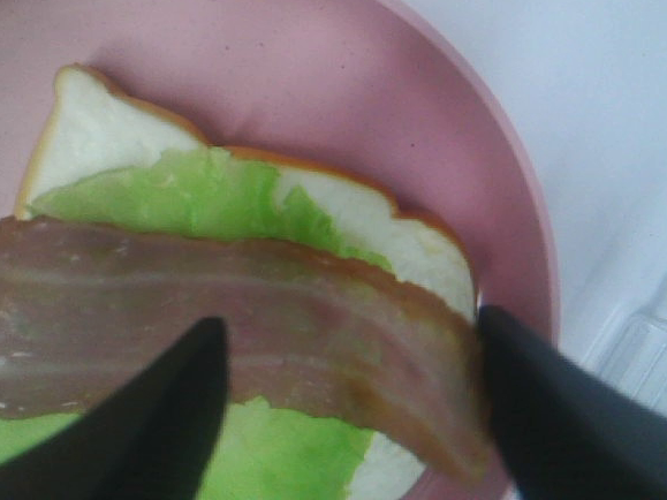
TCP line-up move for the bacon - Left 57 mm / up 7 mm.
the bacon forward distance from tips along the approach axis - 10 mm.
